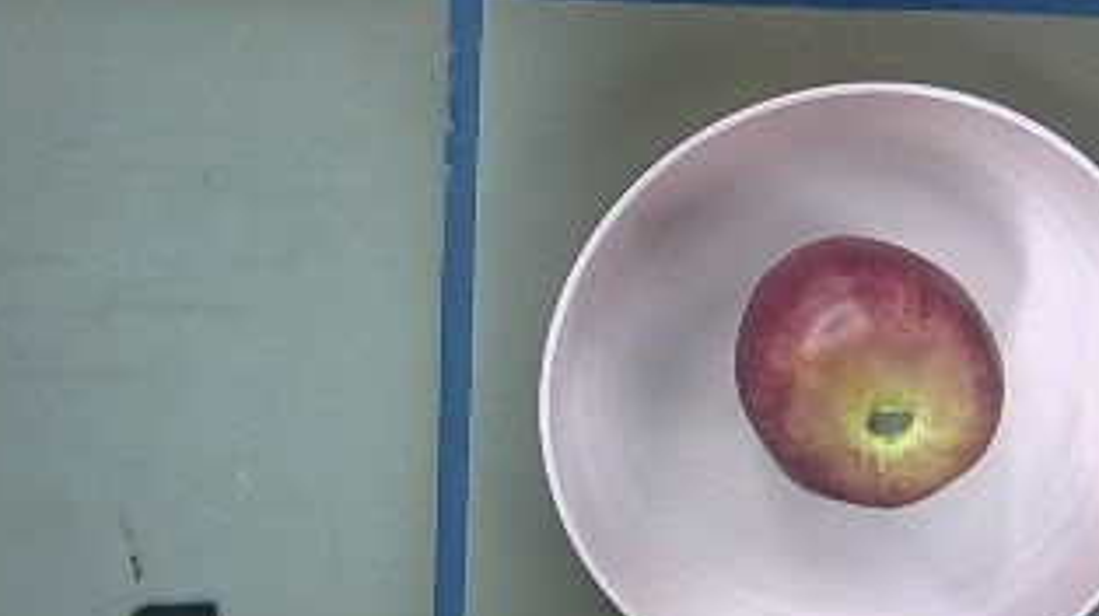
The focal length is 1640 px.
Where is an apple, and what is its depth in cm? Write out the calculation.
Location: (869, 376)
Opposite edges: (736, 372), (1002, 372)
Apparent span = 1002 − 736 = 266 px
True span ≈ 7.2 cm
Depth = focal length × true span ÷ apparent span = 1640 × 7.2 ÷ 266 = 44.4 cm
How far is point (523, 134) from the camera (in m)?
0.497
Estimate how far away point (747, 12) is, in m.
0.490
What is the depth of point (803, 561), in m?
0.521
